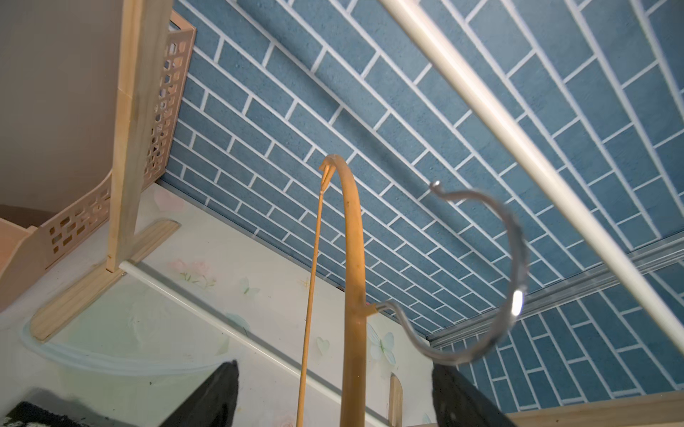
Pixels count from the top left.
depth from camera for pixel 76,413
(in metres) 0.272 metres.
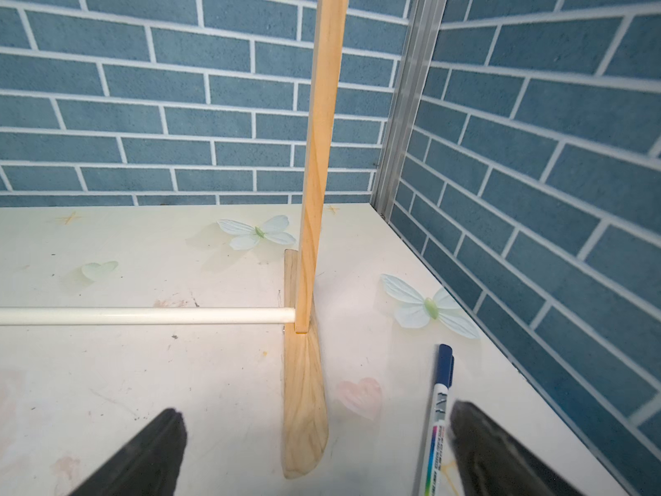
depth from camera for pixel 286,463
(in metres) 0.173 metres.
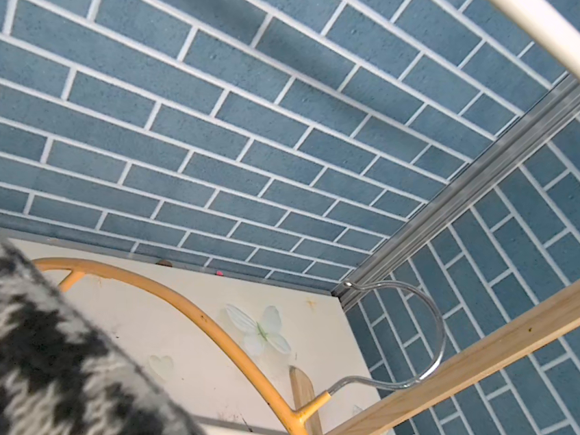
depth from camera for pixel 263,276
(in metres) 0.799 metres.
